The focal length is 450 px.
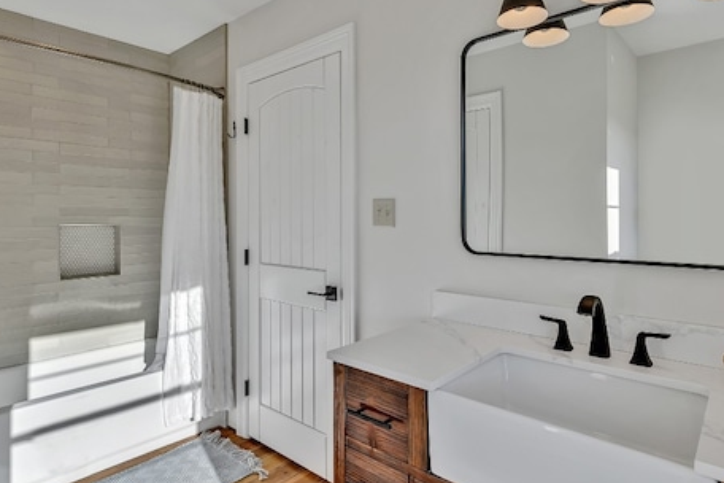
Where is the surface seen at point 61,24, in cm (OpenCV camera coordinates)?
(-187, -137, 290)

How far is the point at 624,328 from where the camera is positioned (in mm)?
1269

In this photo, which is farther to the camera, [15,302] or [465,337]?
[15,302]

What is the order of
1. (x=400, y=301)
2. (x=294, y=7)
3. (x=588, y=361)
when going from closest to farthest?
(x=588, y=361) < (x=400, y=301) < (x=294, y=7)

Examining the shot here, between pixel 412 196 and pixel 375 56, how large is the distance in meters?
0.65

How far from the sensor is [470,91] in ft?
5.23

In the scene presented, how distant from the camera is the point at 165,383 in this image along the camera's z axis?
260cm

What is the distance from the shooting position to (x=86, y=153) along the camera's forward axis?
3085mm

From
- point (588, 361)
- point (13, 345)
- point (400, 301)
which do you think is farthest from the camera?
point (13, 345)

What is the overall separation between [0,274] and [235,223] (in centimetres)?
137

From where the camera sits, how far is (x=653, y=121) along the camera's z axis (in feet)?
3.93

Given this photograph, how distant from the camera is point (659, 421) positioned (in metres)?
1.10

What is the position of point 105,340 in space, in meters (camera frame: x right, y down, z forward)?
(-1.69, 0.65, 3.16)

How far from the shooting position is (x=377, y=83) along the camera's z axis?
6.30 ft

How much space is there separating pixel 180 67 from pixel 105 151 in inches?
30.9

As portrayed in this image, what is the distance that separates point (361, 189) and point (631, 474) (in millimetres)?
1463

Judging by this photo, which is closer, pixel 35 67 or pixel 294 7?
pixel 294 7

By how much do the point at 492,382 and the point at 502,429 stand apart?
35 centimetres

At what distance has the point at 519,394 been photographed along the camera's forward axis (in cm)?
136

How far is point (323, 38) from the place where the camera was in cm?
213

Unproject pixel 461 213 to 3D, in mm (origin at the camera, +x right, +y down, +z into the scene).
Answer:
(374, -106, 1642)

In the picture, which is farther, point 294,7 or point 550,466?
point 294,7

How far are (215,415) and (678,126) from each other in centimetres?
281
